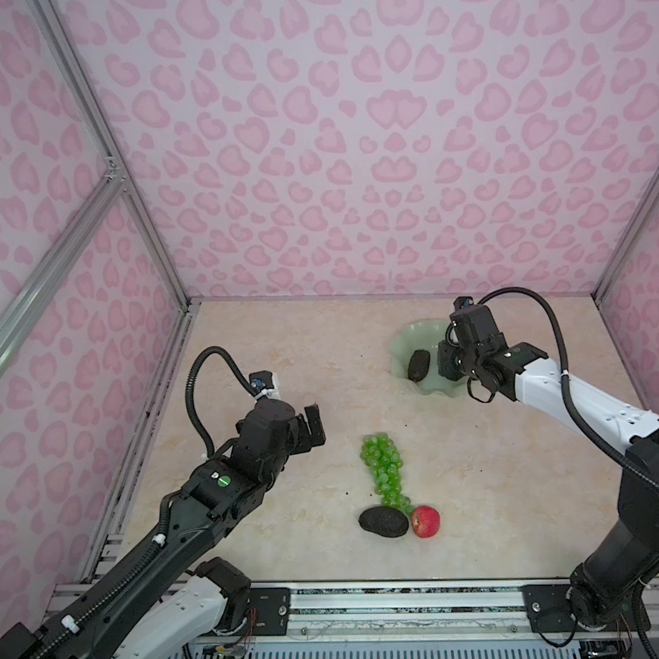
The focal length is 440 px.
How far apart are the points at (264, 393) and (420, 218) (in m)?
0.63
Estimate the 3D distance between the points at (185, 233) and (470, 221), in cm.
71.4
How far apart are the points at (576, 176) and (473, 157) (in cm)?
24.3
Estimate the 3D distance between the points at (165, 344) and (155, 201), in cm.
38.4
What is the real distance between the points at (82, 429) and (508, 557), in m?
0.86
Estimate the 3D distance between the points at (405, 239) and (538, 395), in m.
0.64
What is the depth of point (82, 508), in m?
0.85
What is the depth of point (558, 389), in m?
0.57
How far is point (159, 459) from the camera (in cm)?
94.9
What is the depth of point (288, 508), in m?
0.87
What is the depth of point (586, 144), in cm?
93.7
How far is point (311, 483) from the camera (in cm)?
90.1
